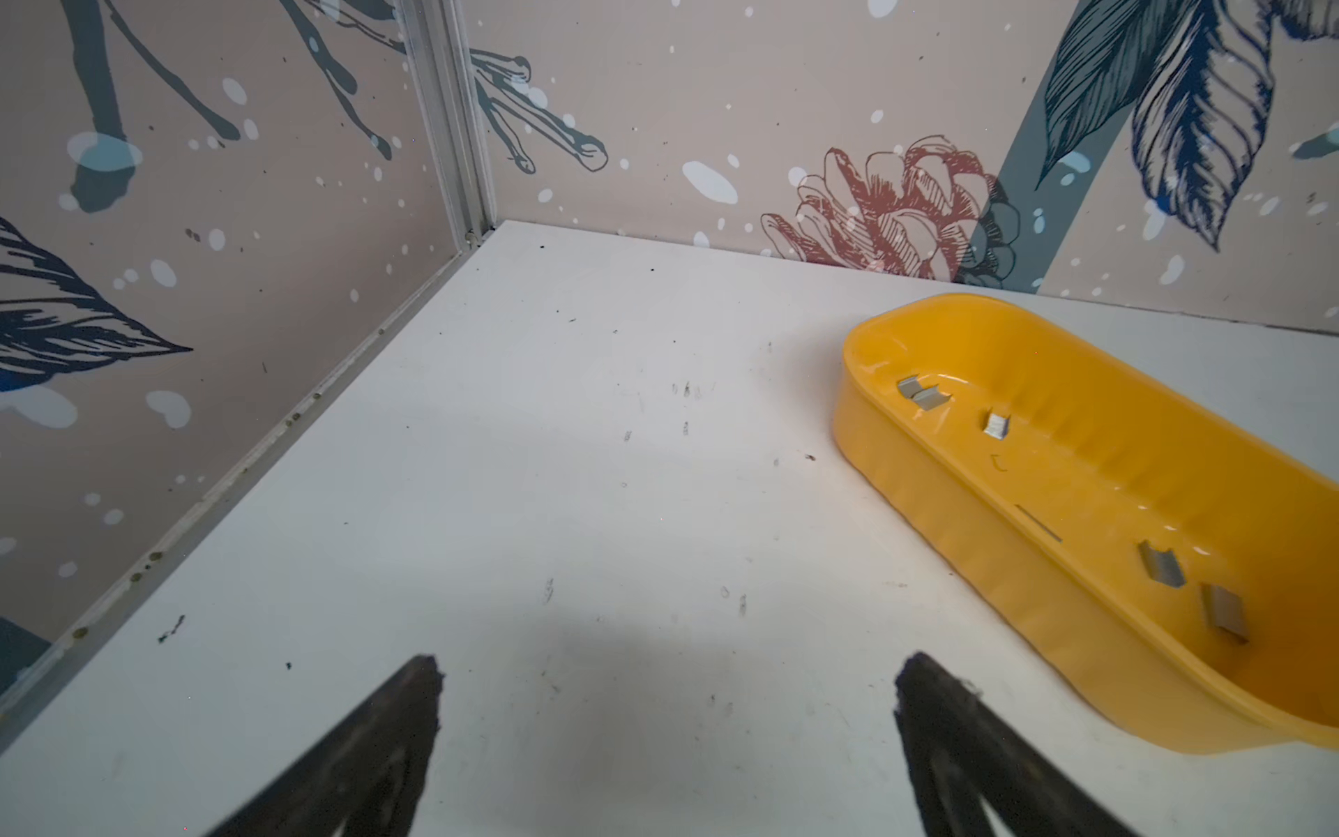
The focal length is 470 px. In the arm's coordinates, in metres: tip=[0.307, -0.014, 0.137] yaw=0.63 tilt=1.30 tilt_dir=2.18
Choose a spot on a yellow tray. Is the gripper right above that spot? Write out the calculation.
Yellow tray: at (1118, 466)
Spot straight below the gripper: (642, 815)
Gap right in the image: about 0.294 m
Gap up in the image: about 0.156 m
Image right, in the arm's axes = (cos(yaw), sin(yaw)) = (cos(0.63), sin(0.63)) = (0.808, 0.589)
Image up, in the arm's axes = (-sin(yaw), cos(yaw)) = (-0.589, 0.808)
Move = gap right * image right + gap up * image up = 0.294 * (0.808, 0.589) + 0.156 * (-0.589, 0.808) = (0.146, 0.299) m
Target = tip + move = (0.307, -0.014) + (0.146, 0.299) = (0.453, 0.285) m
Distance to move = sqrt(0.146^2 + 0.299^2) = 0.333 m
Lined up (within 0.02 m)? 0.333 >= 0.02, so no
